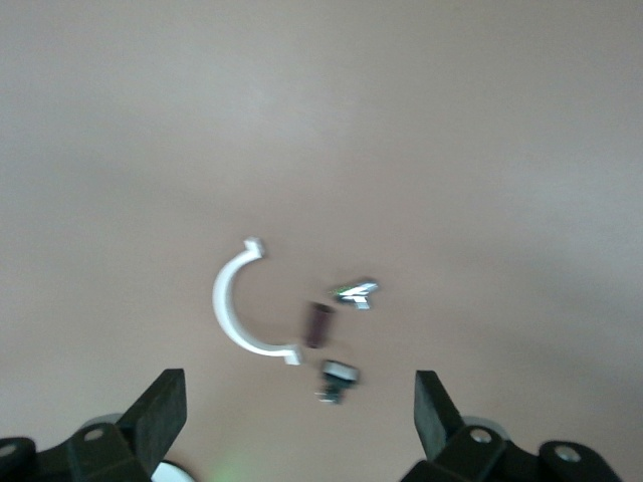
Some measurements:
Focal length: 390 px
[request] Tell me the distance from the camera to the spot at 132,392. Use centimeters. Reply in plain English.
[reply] From the lens, the spot at 132,392 is about 66.7 centimetres away.
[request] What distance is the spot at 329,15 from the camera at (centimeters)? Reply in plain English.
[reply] The estimated depth of the spot at 329,15 from the camera is 50.9 centimetres.
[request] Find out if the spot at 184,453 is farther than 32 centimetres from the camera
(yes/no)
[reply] yes
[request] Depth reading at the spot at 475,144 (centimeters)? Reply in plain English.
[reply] The spot at 475,144 lies at roughly 50.8 centimetres from the camera.
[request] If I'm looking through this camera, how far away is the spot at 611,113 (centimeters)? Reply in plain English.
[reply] In this image, the depth of the spot at 611,113 is roughly 47.6 centimetres.
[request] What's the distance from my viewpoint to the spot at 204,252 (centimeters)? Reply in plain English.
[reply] From the viewpoint of this photo, the spot at 204,252 is 59.9 centimetres away.
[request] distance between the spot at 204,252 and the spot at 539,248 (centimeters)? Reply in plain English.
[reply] Taking depth into account, the spot at 204,252 and the spot at 539,248 are 47.9 centimetres apart.
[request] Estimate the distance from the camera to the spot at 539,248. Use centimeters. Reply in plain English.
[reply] Looking through the camera, the spot at 539,248 is about 51.7 centimetres away.
